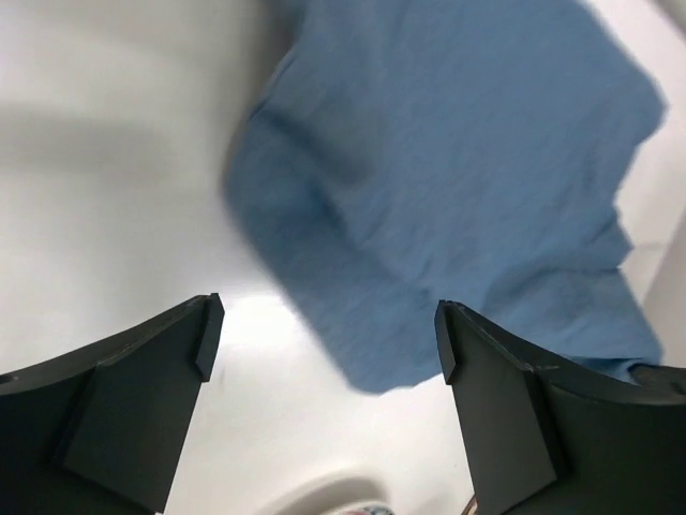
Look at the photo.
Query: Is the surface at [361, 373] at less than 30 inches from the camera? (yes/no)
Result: Yes
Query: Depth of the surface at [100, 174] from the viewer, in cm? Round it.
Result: Its depth is about 17 centimetres.
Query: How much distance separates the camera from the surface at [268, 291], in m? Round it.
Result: I'd estimate 0.24 metres.
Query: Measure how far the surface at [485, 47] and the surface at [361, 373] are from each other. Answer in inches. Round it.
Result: Approximately 9 inches.
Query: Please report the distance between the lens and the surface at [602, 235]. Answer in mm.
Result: Its depth is about 423 millimetres.
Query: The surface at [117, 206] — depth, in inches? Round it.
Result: Roughly 7 inches from the viewpoint.
